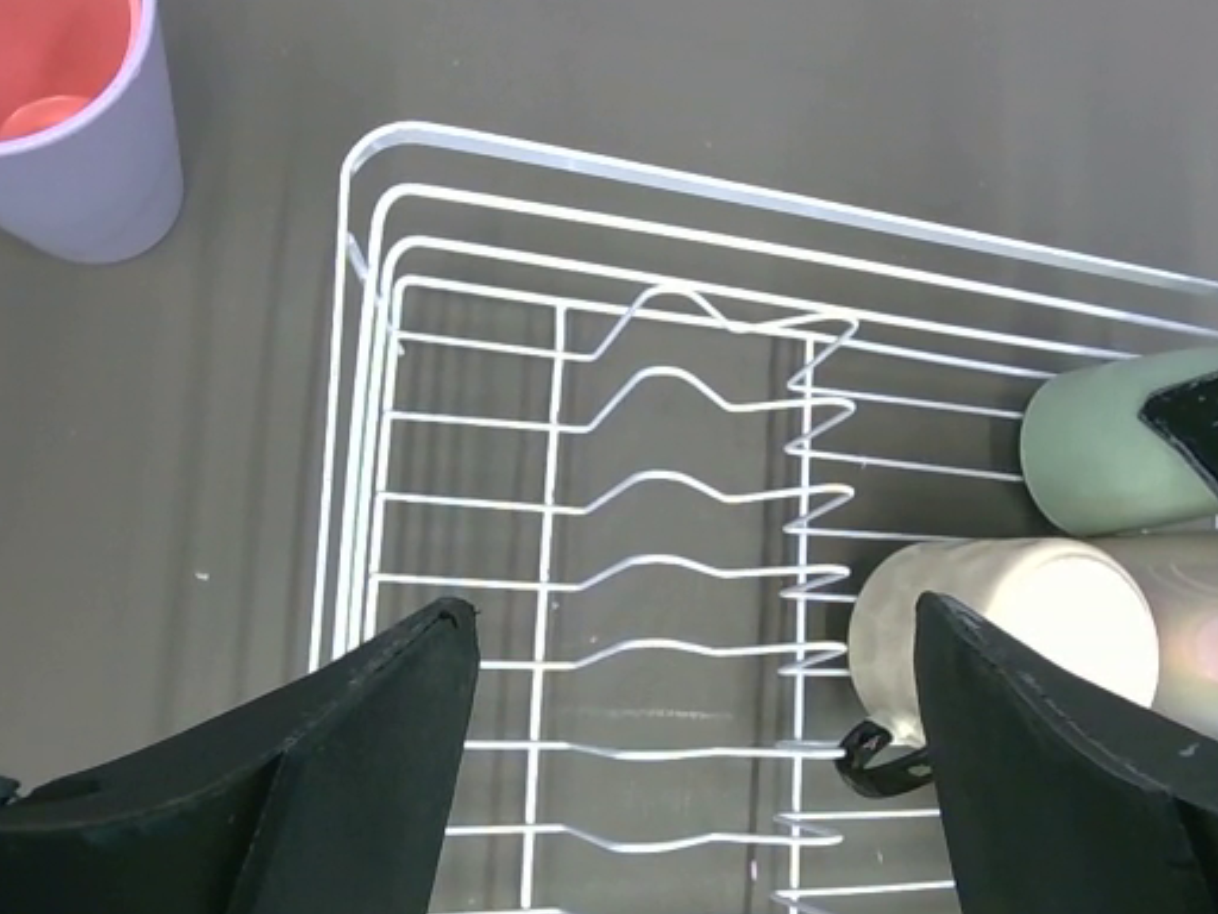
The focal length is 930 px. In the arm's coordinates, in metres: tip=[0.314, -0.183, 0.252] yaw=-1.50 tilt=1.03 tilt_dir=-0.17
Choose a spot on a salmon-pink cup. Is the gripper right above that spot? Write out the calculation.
Salmon-pink cup: pixel (41, 98)
Where the gripper would land: (482, 613)
Error right in the image ≈ -0.155 m
Error up in the image ≈ 0.173 m
Image right, in the arm's axes = (cos(yaw), sin(yaw)) = (cos(-1.50), sin(-1.50)) = (0.071, -0.997)
Image up, in the arm's axes = (-sin(yaw), cos(yaw)) = (0.997, 0.071)
Move = error right · image right + error up · image up = -0.155 · (0.071, -0.997) + 0.173 · (0.997, 0.071) = (0.161, 0.167) m
New position = tip + move = (0.314, -0.183) + (0.161, 0.167) = (0.475, -0.016) m
Length of the move = √(0.161² + 0.167²) = 0.232 m
Lined up (within 0.02 m)? 0.232 ≥ 0.02, so no
